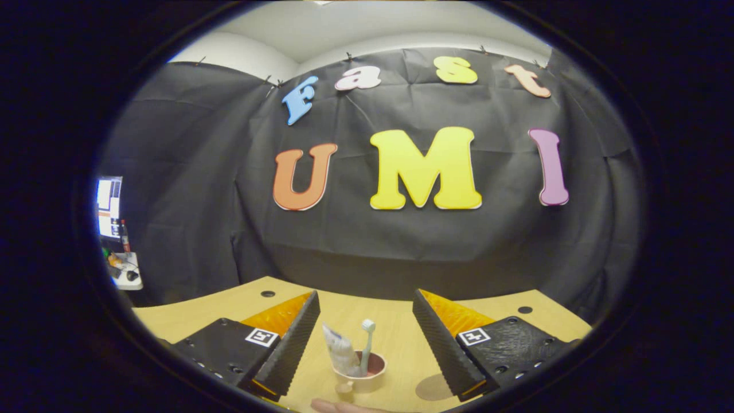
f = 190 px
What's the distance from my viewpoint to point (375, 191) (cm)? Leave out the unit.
60.3
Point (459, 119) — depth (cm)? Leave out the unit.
52.6
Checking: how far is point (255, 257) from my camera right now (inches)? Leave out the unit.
28.4
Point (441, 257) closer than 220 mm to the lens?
No
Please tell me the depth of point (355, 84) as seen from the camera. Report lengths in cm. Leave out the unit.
68.0
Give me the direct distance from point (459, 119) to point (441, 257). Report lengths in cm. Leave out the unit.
54.4
